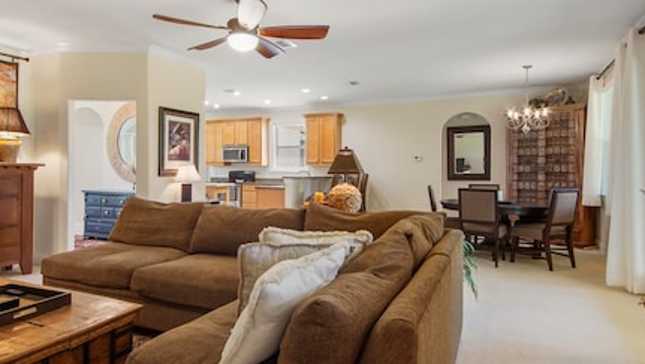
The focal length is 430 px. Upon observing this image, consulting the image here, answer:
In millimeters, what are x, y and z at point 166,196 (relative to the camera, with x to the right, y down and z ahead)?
(-1801, 167, 4868)

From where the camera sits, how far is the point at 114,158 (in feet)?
24.3

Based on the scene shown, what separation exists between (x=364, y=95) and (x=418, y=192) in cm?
197

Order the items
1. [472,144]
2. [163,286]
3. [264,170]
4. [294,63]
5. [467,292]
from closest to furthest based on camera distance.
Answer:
[163,286]
[467,292]
[294,63]
[472,144]
[264,170]

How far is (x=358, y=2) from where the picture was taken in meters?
3.39

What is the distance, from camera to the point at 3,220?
4.02 m

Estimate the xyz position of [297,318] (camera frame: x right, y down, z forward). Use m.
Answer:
(-0.07, 0.36, 1.15)

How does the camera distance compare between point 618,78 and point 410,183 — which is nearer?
point 618,78

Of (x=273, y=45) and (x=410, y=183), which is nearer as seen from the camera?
(x=273, y=45)

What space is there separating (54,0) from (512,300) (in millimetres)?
4526

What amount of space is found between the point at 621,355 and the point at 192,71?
15.8 ft

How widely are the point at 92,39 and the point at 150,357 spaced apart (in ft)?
12.9

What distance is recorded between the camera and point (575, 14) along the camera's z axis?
3.76 m

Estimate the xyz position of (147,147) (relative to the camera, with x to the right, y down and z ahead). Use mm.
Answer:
(-1908, -377, 4546)

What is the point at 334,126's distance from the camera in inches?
322

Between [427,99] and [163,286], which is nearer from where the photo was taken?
[163,286]

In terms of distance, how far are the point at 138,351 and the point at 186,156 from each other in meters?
3.82

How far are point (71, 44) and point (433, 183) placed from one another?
5.91m

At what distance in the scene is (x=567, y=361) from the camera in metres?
2.70

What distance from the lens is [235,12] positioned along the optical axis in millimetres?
3601

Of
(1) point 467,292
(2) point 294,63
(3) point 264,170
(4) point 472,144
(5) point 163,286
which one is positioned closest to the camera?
(5) point 163,286

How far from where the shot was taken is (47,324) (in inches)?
71.7

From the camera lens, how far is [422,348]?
3.82 ft
